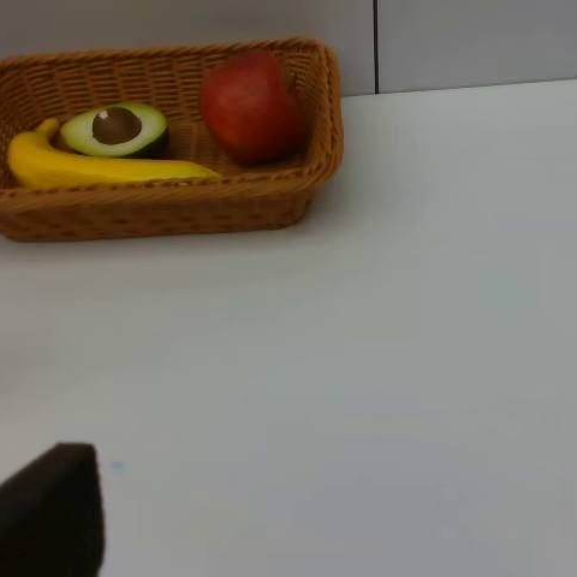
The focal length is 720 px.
Which side of the red apple, left or right, should a spoon go if it must sit between the red apple and the banana in the picture?
Answer:
left
Pick the item nearer the photo's right edge: the red apple or the banana?
Answer:
the red apple
Which way should I slide the picture under the crop box to centre the tan basket near (24,90), right or left?
Answer:
right
